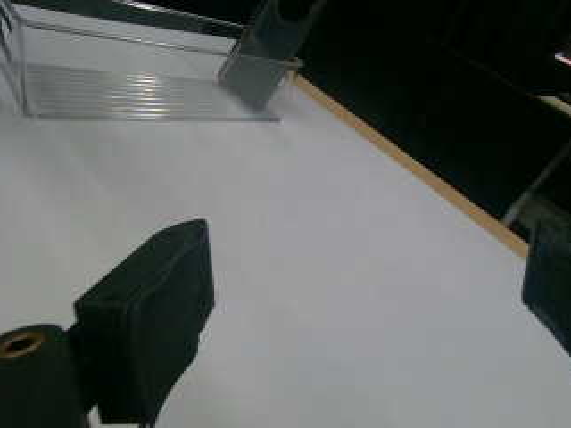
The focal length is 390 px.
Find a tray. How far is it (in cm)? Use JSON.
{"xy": [122, 59], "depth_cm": 31.2}
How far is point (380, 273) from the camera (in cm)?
31.3
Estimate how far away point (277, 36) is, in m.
0.440
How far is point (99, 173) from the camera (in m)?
0.276
